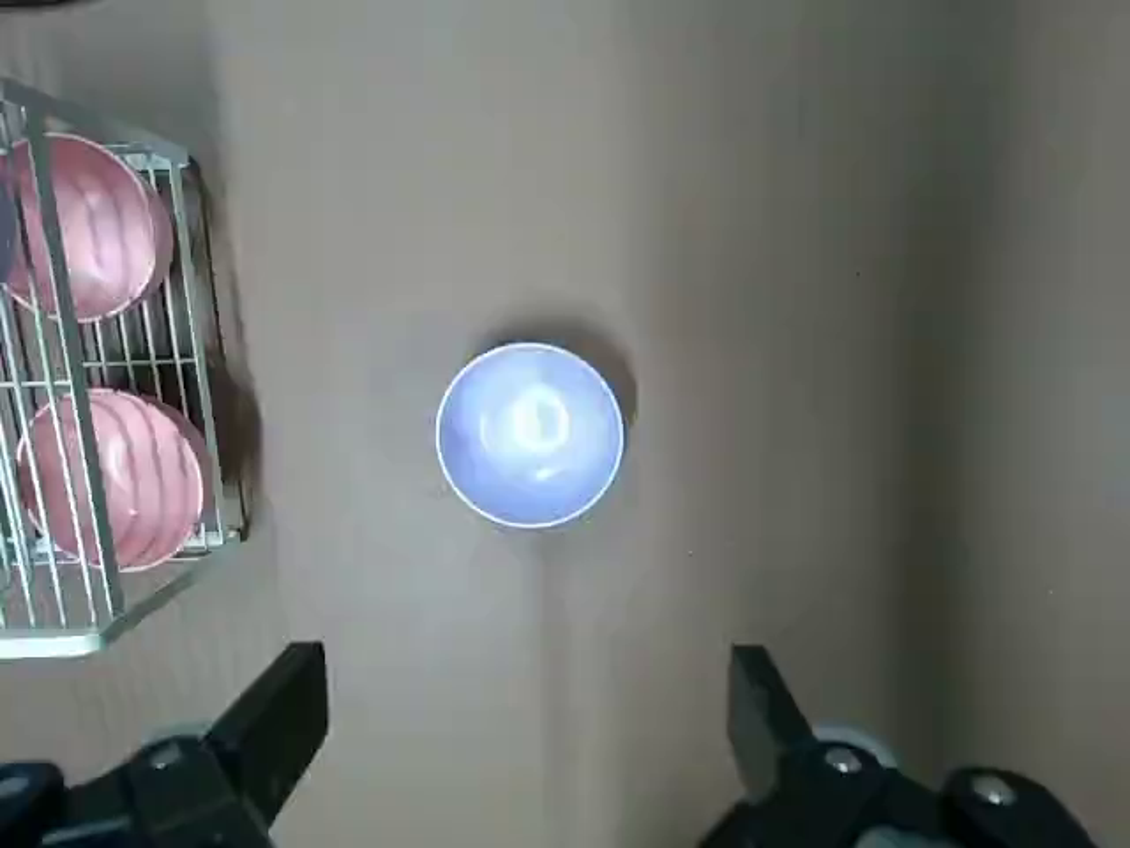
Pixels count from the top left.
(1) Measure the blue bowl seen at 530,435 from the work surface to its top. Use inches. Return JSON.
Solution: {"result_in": 1.8}
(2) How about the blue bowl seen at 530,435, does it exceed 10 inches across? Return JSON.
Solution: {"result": false}
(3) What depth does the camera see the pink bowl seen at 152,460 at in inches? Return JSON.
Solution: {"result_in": 19.4}
